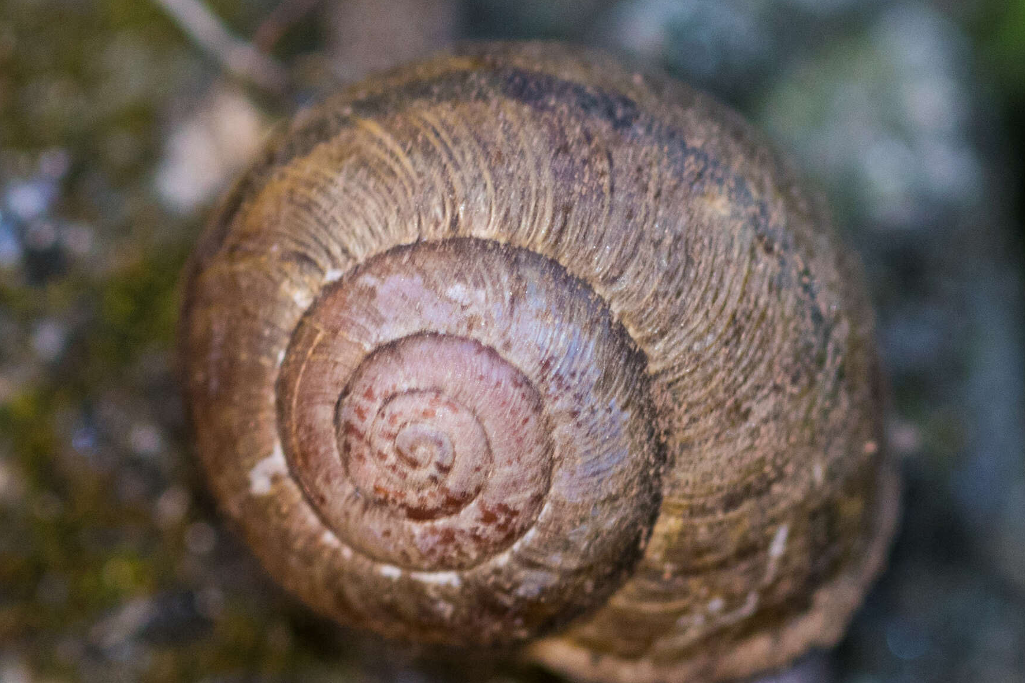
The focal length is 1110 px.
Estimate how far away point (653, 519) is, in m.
0.043
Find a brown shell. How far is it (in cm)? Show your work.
Pixel: (544, 373)
Opposite edges: (215, 218), (888, 538)
Span in pixels = √((888 − 215)² + (538 − 218)²) = 745 px
Actual span ≈ 2.8 cm
Depth = focal length × actual span ÷ span in pixels = 1110 × 2.8 ÷ 745 = 4.2 cm
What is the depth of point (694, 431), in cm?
4.2
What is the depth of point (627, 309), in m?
0.041
